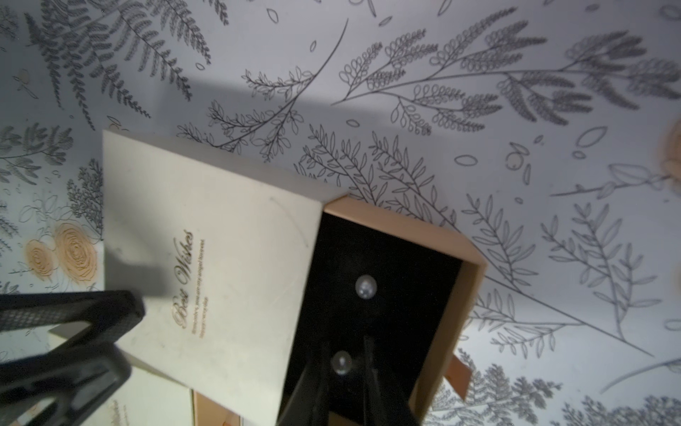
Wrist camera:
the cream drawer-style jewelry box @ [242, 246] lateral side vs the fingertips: left
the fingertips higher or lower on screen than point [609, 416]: higher
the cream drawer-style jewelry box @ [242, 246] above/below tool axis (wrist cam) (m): 0.041 up
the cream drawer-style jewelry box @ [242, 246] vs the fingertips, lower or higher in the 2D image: higher
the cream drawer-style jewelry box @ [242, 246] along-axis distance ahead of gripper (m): 0.008
